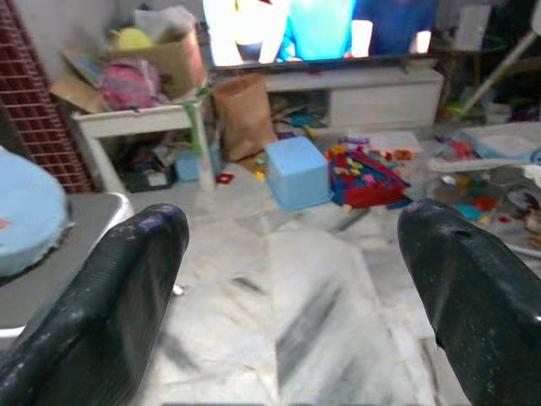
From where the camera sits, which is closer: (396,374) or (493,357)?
(493,357)

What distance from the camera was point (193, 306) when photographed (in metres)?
1.074

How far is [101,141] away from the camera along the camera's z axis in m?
1.424

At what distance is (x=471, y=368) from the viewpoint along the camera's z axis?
0.229ft

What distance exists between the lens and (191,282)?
1.155m

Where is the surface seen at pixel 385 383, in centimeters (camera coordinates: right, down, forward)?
(28.1, 44.9, 85.1)

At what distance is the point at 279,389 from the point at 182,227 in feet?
2.916

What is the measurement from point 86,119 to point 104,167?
21.0 cm

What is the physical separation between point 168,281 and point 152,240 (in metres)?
0.017

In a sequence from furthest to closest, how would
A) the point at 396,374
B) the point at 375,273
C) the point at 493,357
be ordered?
the point at 375,273, the point at 396,374, the point at 493,357

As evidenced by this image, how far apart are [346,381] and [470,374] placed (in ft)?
2.970

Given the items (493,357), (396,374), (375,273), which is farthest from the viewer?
(375,273)

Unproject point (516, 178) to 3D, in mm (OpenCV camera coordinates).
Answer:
(778, -72, 1096)

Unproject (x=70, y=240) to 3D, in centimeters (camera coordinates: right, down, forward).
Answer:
(-42.2, 8.3, 73.0)

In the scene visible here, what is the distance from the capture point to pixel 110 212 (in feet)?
2.633

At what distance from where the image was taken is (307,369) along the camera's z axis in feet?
2.926

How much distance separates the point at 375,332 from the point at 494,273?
0.991m

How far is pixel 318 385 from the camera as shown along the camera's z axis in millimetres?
860

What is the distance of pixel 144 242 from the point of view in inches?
2.88

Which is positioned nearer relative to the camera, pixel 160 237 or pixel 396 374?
pixel 160 237

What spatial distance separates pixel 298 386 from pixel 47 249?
0.649m

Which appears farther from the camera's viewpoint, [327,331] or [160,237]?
[327,331]

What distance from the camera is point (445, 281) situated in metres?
0.078
